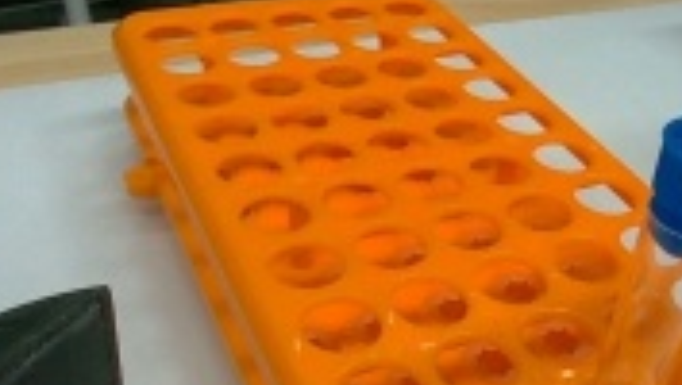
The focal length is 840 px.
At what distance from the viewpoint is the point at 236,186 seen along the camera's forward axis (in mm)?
236

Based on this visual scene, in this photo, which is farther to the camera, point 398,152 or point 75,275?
point 75,275

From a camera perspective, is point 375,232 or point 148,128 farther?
point 148,128

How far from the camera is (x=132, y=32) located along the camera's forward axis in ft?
1.02

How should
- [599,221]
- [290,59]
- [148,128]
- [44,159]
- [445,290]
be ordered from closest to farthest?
1. [445,290]
2. [599,221]
3. [148,128]
4. [290,59]
5. [44,159]

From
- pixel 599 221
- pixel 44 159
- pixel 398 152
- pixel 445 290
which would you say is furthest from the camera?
pixel 44 159

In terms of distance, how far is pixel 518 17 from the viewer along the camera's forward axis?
1.673ft

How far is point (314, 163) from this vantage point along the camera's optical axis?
0.25m

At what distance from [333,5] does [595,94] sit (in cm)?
13.5

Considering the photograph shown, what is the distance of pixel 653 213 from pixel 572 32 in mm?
328

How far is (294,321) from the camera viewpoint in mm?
191

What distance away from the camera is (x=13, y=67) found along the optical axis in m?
0.43

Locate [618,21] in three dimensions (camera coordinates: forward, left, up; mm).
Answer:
(460, -154, 95)

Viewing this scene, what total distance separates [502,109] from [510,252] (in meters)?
0.08

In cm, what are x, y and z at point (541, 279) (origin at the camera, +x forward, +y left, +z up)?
(20.5, -5.1, -2.2)

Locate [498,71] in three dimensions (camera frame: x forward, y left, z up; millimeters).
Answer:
(298, -57, 43)

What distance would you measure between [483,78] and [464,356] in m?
0.14

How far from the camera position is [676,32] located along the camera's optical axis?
45.0 centimetres

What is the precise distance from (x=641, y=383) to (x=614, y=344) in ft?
0.03

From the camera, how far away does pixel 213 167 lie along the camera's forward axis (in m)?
0.24

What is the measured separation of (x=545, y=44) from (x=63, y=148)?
23.7 cm

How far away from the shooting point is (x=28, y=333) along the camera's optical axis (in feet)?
0.25
